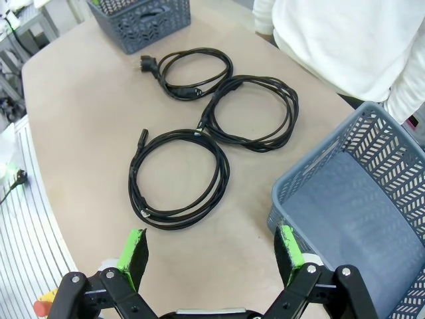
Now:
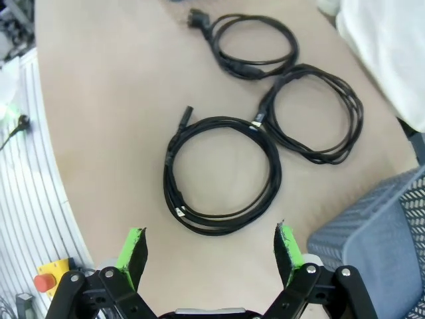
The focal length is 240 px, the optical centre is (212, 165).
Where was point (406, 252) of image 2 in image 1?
[387, 214]
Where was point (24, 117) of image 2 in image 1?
[22, 171]
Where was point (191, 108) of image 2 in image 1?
[146, 130]
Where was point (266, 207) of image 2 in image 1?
[221, 195]
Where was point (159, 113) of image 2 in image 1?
[123, 140]
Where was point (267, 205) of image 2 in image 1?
[222, 193]
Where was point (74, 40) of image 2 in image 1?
[55, 99]
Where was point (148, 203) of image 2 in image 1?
[119, 212]
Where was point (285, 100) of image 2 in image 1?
[225, 109]
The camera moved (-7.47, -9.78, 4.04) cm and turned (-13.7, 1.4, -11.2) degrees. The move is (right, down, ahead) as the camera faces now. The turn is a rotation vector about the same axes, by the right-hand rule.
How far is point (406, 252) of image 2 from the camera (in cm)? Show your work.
Match in image 1: (387, 214)
Lens distortion: too large to triangulate
Depth: about 31.4 cm
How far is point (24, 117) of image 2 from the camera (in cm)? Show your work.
Match in image 1: (22, 171)
Lens distortion: too large to triangulate
Depth: about 47.9 cm
